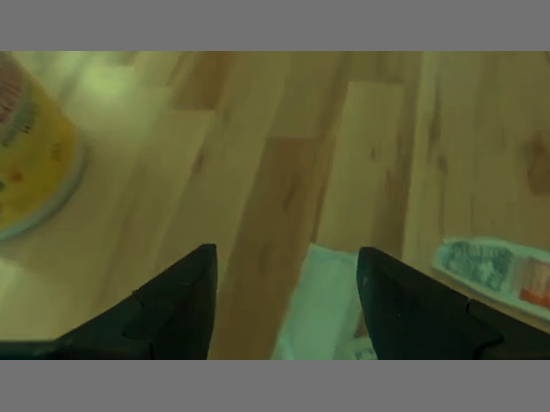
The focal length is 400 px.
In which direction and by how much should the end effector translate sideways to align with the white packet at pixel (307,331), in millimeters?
right 13 millimeters
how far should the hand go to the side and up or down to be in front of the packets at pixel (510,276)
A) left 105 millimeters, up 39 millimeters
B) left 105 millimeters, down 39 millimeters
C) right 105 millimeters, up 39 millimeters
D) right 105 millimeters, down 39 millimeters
D)
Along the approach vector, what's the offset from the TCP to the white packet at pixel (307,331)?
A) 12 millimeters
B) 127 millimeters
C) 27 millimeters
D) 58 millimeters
D)
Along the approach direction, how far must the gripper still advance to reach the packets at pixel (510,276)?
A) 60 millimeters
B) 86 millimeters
A)
